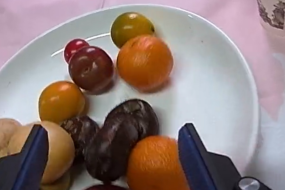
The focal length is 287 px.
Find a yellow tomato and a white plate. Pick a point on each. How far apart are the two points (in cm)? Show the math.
Yellow tomato: at (60, 101), depth ≈ 22.8 cm
White plate: at (217, 52), depth ≈ 22.3 cm
Offset in the image plane ≈ 13.3 cm
Depth offset = 22.8 − 22.3 = 0.5 cm
Distance = √(offset in the image plane² + depth offset²) = √(13.3² + 0.5²) = 13.3 cm
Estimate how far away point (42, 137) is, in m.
0.112
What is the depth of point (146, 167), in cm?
15.4
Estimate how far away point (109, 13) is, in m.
0.303
